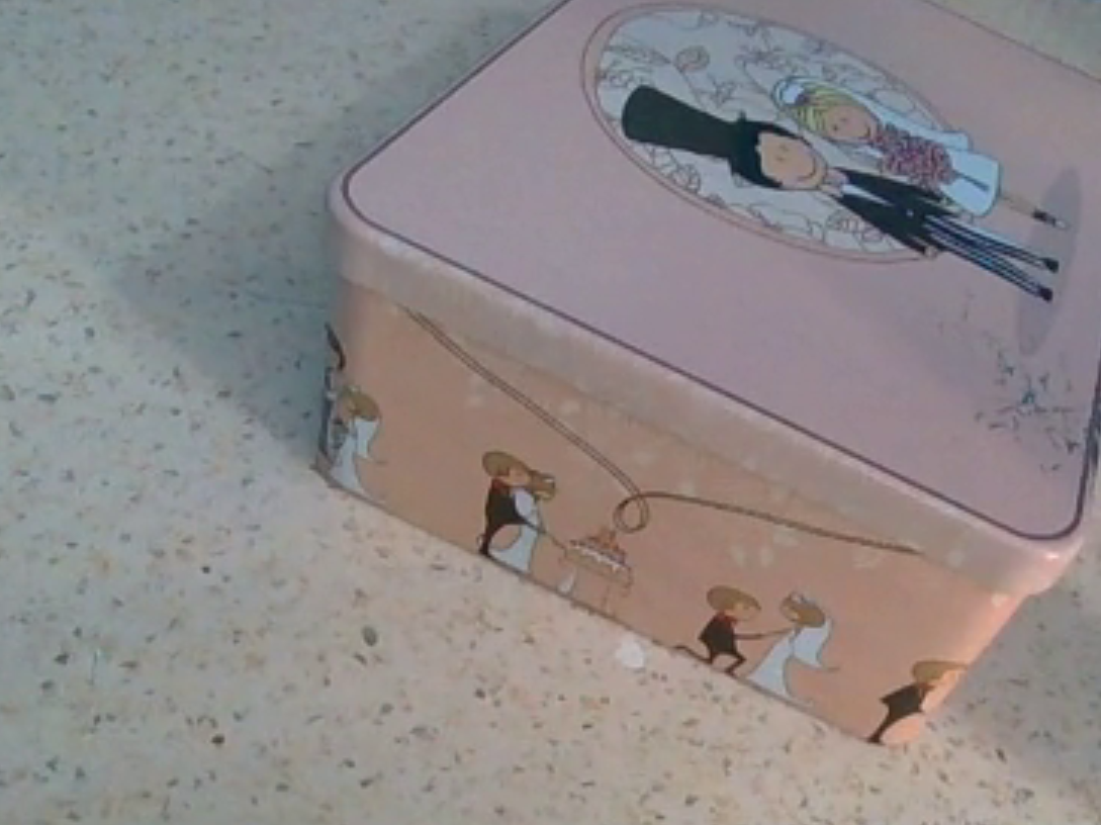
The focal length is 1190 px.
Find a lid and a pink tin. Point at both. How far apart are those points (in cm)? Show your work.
Lid: pixel (823, 201), depth ≈ 30.4 cm
Pink tin: pixel (720, 332), depth ≈ 25.6 cm
Gap in the image plane ≈ 4.7 cm
Depth gap = 30.4 − 25.6 = 4.8 cm
Straight-line distance = √(gap in the image plane² + depth gap²) = √(4.7² + 4.8²) = 6.7 cm
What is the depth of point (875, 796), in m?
0.291
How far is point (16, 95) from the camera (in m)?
0.369
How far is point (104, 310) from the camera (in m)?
0.321
